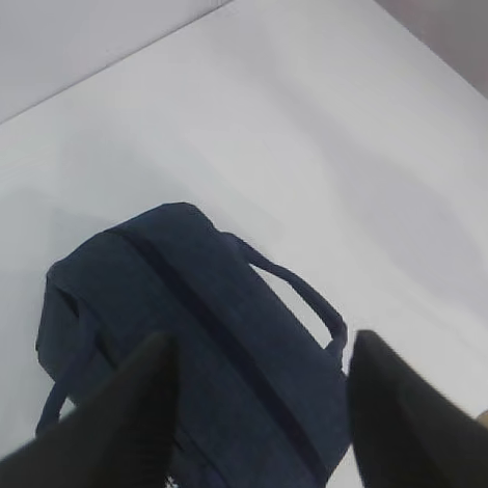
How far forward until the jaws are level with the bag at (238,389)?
Depth-wise, along the approach, the bag at (238,389) lies in front of the fingers by 14cm.
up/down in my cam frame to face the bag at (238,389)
As shown by the wrist cam, the gripper reaches the bag at (238,389) in aim by moving down.
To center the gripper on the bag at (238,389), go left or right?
Relative to my fingers, the bag at (238,389) is on my left.
